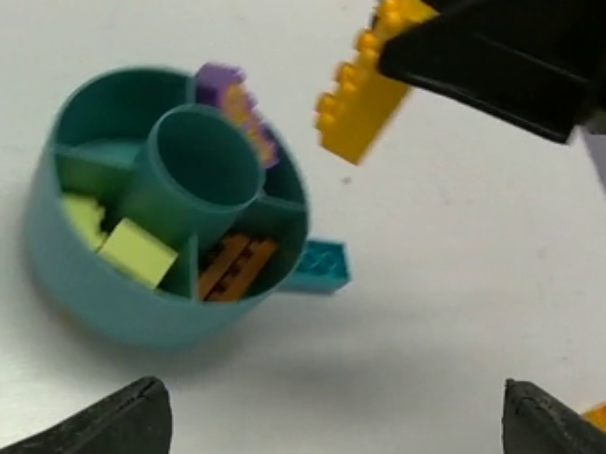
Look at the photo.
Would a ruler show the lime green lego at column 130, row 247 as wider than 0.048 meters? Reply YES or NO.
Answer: NO
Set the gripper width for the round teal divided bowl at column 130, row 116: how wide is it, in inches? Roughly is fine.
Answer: Best guess: 6 inches.
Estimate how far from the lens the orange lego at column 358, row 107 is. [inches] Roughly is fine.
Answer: Looks like 11 inches.
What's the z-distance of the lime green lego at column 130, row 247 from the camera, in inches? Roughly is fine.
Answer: Looks like 13 inches.
